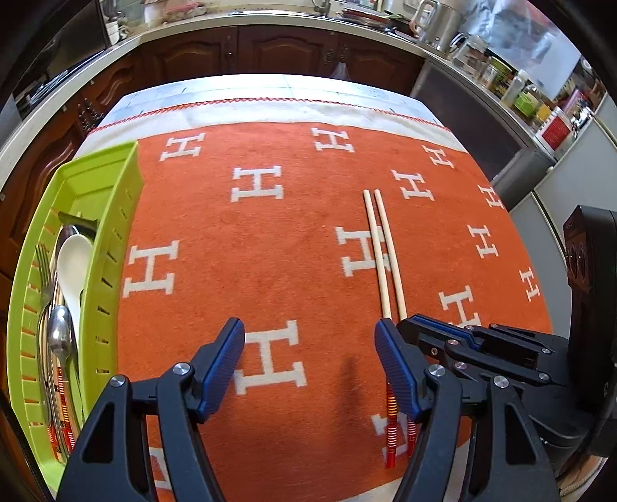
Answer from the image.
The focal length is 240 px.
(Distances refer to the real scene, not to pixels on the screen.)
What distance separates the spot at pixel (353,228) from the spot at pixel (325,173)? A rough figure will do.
7 cm or so.

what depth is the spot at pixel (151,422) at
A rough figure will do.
That's 11 cm.

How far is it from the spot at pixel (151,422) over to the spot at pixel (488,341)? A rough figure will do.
23 cm

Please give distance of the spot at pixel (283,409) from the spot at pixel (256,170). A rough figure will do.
I get 20 cm.

